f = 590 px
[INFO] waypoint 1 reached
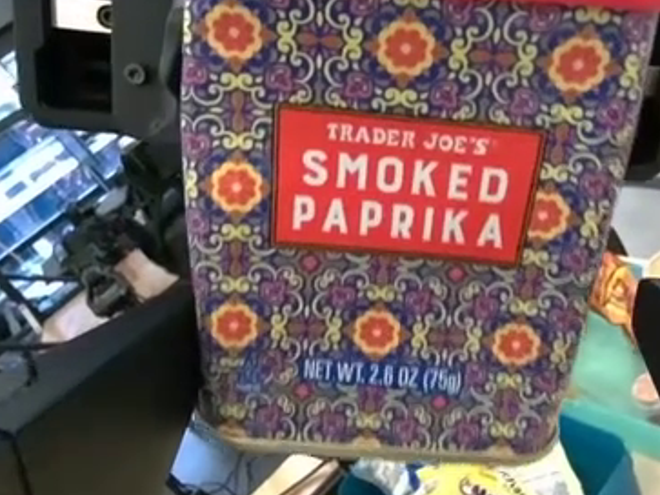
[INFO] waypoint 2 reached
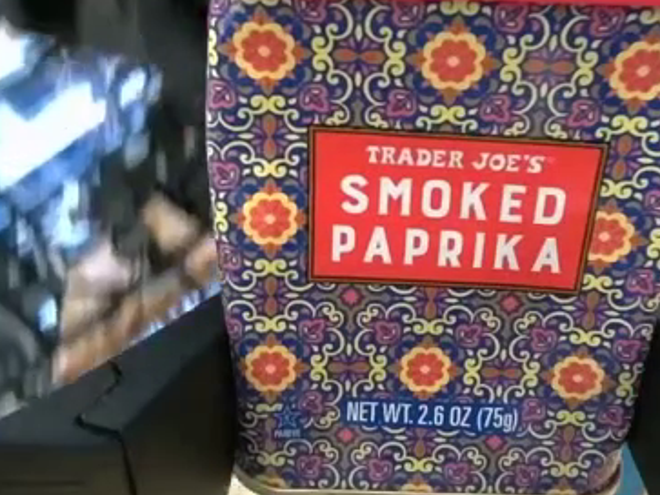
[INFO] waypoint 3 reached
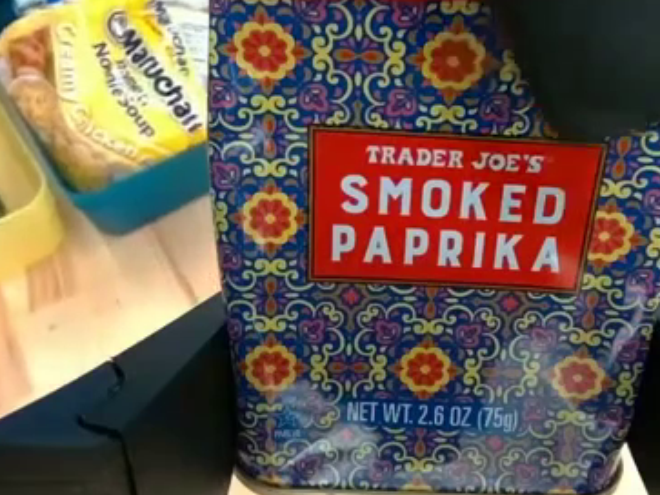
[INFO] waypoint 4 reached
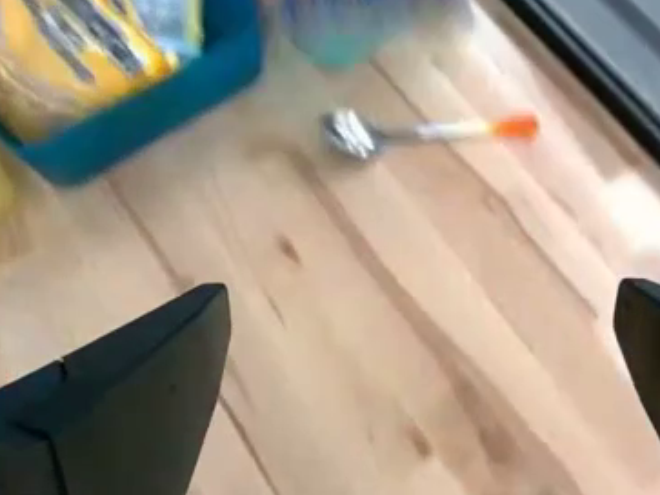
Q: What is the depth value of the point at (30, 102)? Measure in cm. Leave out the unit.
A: 34.4
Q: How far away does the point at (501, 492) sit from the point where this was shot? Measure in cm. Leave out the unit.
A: 34.5
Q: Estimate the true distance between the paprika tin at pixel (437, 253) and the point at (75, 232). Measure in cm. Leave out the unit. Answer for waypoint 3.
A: 38.3
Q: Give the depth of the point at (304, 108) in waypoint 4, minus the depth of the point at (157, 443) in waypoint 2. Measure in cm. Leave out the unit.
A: 36.7
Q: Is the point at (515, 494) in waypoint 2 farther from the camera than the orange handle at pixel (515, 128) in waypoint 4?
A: no
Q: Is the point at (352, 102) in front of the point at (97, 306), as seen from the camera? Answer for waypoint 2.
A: yes
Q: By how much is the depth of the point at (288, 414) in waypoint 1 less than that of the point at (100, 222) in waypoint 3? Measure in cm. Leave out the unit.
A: 29.7
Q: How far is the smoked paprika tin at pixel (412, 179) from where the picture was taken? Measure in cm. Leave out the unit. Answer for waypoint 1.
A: 7.8
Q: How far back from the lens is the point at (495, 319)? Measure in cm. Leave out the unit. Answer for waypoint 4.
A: 38.4
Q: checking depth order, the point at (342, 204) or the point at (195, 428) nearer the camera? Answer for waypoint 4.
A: point at (195, 428)
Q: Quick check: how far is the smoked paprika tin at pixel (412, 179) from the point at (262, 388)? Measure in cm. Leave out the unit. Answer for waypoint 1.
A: 3.9
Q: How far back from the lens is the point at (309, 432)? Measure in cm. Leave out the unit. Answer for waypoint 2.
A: 8.7
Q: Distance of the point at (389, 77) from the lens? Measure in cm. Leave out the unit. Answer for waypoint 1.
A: 7.3
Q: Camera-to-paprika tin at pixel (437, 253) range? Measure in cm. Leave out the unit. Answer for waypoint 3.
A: 7.4
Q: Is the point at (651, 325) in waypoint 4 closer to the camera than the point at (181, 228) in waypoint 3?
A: yes
